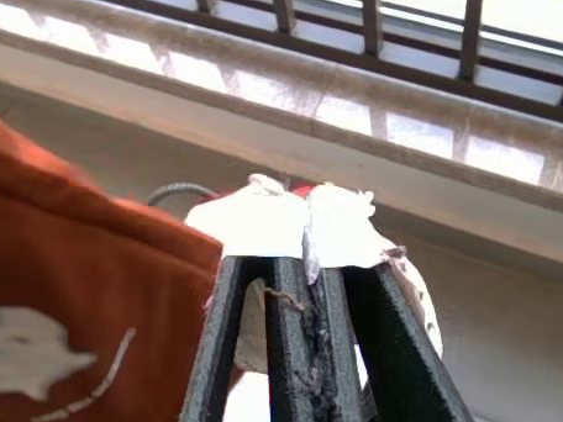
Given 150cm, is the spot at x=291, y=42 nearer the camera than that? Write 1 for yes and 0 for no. 1
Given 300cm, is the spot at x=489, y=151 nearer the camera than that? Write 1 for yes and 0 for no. 1
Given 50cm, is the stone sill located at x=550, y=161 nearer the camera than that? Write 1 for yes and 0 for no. 0
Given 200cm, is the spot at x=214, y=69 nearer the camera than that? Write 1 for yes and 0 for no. 1
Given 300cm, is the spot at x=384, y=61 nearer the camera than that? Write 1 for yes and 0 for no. 1
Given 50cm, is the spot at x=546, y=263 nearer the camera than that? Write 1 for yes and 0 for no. 0
